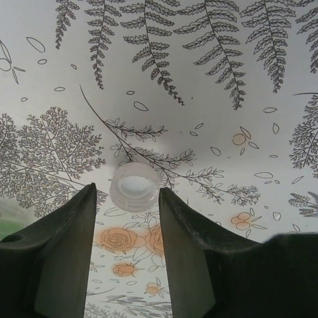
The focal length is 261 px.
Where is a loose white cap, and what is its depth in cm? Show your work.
Pixel: (134, 186)
Opposite edges: (130, 211), (140, 162)
Size in pixels = √((140 − 130)² + (211 − 162)²) = 50 px
Actual size ≈ 3.0 cm
Distance from the camera = focal length × actual size ÷ size in pixels = 261 × 3.0 ÷ 50 = 15.7 cm
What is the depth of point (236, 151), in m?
0.152
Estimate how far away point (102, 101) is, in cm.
14.0
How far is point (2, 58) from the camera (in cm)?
13.0
